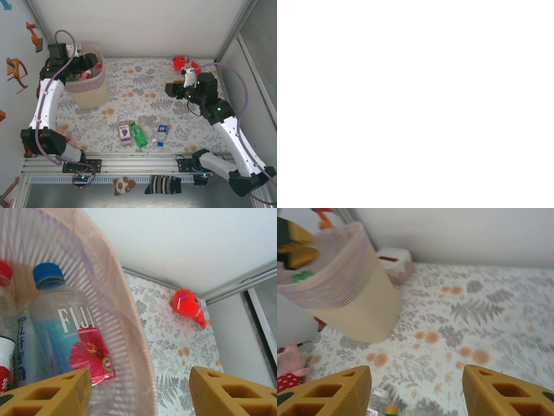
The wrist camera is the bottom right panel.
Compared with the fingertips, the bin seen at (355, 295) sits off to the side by 15.1 centimetres to the left.
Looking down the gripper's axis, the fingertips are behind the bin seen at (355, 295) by 32.6 centimetres.
